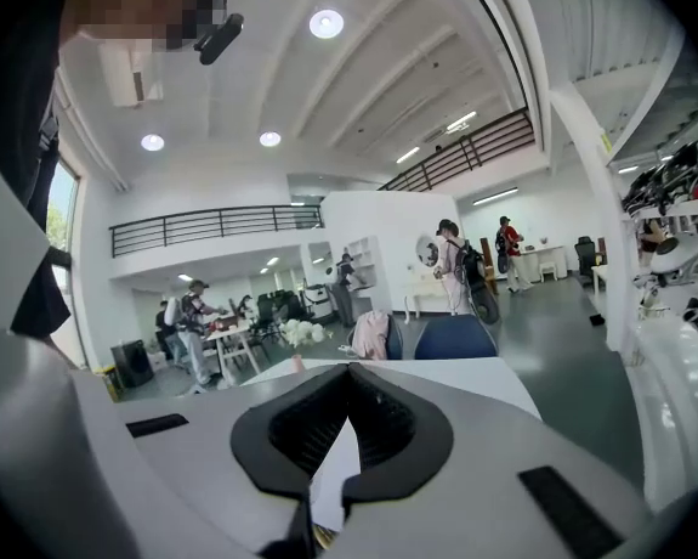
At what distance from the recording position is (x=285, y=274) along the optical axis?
5991mm

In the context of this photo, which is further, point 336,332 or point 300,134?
point 300,134

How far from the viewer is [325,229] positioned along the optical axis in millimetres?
5703

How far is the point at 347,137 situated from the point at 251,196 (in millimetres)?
4143

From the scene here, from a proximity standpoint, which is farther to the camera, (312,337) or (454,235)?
(454,235)

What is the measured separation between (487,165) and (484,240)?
5.545ft

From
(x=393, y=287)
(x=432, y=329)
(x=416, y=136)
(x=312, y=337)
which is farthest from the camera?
(x=416, y=136)

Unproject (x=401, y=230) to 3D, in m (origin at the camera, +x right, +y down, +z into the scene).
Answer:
(1.028, -0.963, 3.466)

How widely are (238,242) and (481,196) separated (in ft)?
21.615

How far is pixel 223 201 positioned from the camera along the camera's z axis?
4293 mm

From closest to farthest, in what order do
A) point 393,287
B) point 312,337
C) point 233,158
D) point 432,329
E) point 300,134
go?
point 312,337, point 432,329, point 393,287, point 233,158, point 300,134

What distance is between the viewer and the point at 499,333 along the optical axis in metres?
2.047

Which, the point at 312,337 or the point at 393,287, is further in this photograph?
the point at 393,287

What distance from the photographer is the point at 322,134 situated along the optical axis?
18.209 ft

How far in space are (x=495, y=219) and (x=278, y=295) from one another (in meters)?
5.830

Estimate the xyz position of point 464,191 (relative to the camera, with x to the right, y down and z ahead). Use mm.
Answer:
(2727, -2056, 3671)

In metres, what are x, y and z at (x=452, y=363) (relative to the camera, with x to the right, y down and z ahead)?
(0.426, 0.350, 0.669)

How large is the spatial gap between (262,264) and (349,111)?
587.7cm

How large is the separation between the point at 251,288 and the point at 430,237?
5.205 metres

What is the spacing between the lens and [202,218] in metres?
3.977

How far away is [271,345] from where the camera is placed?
3839 millimetres

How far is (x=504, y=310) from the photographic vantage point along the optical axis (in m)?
2.634

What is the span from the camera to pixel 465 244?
6.059 ft
